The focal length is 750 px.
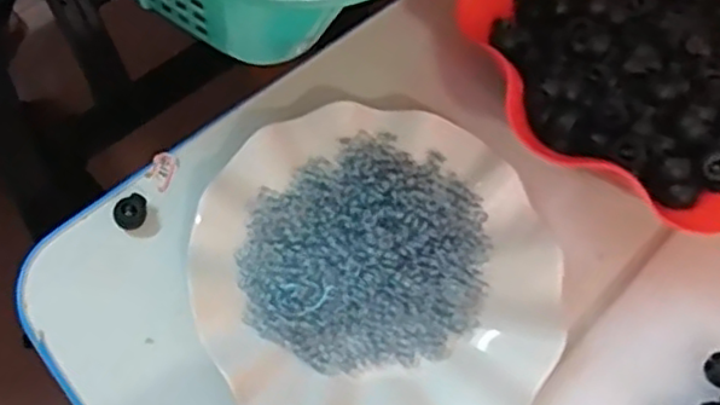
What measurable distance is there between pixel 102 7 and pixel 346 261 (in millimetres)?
273

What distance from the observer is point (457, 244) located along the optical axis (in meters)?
0.41

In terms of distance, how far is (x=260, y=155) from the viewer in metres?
0.41

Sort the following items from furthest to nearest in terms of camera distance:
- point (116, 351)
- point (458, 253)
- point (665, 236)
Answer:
point (665, 236) > point (458, 253) > point (116, 351)

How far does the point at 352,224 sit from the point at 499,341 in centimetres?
9.2

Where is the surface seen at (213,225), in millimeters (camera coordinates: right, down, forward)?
(-77, 12, 385)

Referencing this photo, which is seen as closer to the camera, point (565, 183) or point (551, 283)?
point (551, 283)

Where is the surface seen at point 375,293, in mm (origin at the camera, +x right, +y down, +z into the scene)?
(5, 46, 393)

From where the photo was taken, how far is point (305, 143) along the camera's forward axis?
0.42 m

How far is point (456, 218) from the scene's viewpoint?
41.3 centimetres

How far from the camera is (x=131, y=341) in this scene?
0.38 m

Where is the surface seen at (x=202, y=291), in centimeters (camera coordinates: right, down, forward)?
(-7.9, 4.5, 36.9)

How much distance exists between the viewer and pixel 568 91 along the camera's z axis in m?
0.43

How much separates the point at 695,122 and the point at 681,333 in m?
0.11

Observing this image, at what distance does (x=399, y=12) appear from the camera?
0.49 meters

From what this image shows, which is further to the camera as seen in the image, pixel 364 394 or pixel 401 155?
pixel 401 155

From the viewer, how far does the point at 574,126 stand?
0.42m

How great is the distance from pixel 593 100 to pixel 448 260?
112 mm

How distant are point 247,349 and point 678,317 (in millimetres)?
225

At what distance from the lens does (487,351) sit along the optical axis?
40.2cm

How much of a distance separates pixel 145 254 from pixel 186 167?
0.06 metres

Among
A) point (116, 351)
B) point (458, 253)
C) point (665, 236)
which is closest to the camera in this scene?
point (116, 351)
